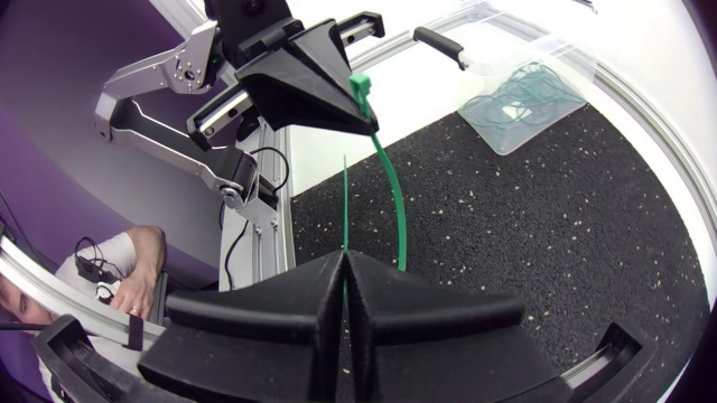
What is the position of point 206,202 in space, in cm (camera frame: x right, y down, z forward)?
(-101.2, 9.5, 162.8)

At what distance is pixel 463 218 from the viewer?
1.016 ft

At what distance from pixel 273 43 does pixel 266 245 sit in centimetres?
36.0

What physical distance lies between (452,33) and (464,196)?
0.254 m

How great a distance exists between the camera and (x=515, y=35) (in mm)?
323

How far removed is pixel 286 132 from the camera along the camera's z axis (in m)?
0.655

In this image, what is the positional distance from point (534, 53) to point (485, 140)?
182mm

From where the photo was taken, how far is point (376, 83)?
603 mm

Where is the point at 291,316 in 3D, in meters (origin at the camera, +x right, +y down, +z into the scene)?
(-0.009, 0.021, 0.037)

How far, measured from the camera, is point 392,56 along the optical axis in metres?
0.652

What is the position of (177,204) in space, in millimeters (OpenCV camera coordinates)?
(-1091, 99, 1369)

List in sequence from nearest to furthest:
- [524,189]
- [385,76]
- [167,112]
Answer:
[524,189] < [385,76] < [167,112]

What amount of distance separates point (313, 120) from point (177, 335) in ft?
0.422

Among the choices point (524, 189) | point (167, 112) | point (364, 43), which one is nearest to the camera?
point (524, 189)

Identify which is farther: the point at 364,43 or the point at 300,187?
the point at 364,43

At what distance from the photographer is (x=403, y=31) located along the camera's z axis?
2.108 feet

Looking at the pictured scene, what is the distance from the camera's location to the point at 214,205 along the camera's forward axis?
1.691 m

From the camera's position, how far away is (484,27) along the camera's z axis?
1.032ft

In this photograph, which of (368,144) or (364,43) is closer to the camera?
(368,144)

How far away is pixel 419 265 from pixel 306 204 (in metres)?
0.244

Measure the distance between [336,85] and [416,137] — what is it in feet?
1.102

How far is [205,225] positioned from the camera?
1.526 metres

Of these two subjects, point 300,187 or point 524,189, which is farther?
point 300,187
